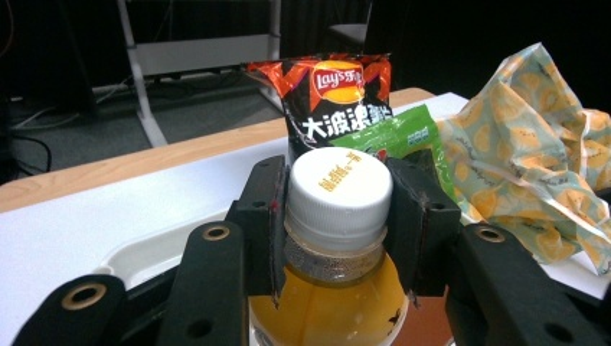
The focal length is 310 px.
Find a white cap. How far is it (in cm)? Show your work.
Pixel: (340, 182)
Edges: (289, 194), (387, 205)
Size in pixels = sqrt((387 - 289)^2 + (205 - 194)^2) = 99 px
Real size: about 2.8 cm
Distance from the camera = focal length * real size / size in pixels = 310 * 2.8 / 99 = 8.8 cm
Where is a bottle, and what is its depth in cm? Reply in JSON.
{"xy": [342, 302], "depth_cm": 9.4}
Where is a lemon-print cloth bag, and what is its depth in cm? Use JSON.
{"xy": [526, 143], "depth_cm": 31.5}
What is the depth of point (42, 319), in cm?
5.0
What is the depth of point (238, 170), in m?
0.410
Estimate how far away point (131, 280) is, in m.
0.265
